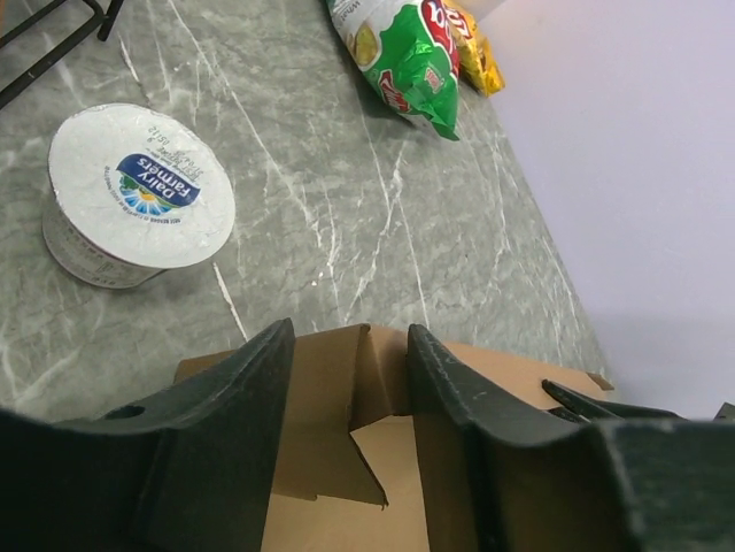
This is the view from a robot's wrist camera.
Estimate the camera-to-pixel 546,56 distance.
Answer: approx. 28 inches
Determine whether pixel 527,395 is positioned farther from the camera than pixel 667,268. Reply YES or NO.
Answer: NO
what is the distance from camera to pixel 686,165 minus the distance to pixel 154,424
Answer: approx. 22 inches
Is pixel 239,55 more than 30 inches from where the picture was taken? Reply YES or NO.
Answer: NO
